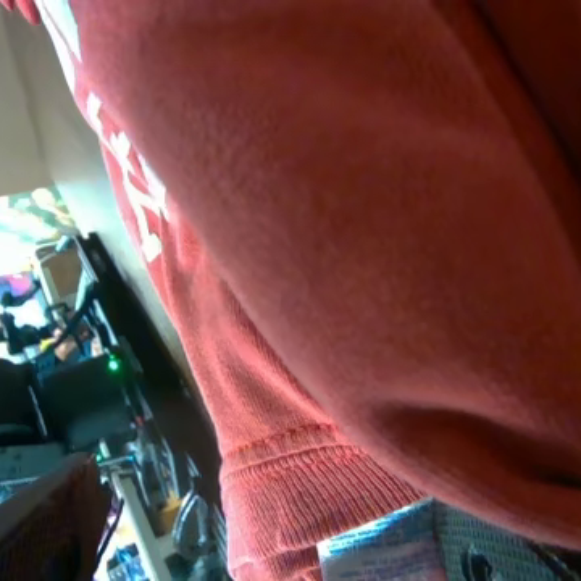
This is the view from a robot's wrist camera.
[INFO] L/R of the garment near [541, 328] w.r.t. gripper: Right
